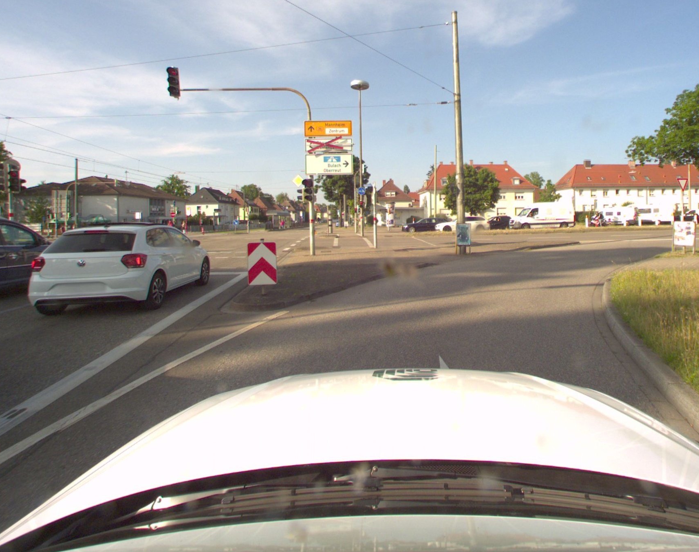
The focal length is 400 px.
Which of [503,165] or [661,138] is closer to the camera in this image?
[661,138]

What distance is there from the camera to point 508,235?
2753cm

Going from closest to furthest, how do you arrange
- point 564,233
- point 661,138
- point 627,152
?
1. point 564,233
2. point 661,138
3. point 627,152

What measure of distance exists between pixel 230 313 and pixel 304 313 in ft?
4.08

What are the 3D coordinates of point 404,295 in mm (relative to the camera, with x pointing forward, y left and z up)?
(7763, -1126, -369)

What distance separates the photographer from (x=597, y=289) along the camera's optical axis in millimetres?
7952

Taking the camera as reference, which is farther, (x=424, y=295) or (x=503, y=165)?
(x=503, y=165)

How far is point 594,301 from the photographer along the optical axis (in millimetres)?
6920

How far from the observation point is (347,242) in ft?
82.1

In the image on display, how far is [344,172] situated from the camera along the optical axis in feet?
52.2

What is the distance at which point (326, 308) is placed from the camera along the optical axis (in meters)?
6.96

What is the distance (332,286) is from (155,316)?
3.15 m

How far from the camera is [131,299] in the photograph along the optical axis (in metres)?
6.86

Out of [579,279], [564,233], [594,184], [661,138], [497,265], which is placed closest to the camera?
[579,279]

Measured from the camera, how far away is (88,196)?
7139 centimetres

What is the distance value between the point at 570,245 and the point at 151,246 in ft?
61.2

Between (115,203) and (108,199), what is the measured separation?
4.26ft

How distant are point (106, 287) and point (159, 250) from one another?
43.0 inches

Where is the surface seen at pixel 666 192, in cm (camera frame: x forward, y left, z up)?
(6763, -6127, 1550)

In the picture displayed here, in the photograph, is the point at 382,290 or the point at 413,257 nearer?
the point at 382,290

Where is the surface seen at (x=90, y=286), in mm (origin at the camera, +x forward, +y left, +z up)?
(6733, 3910, -113)

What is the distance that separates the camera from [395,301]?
7.32 metres

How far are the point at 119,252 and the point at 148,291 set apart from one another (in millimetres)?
742
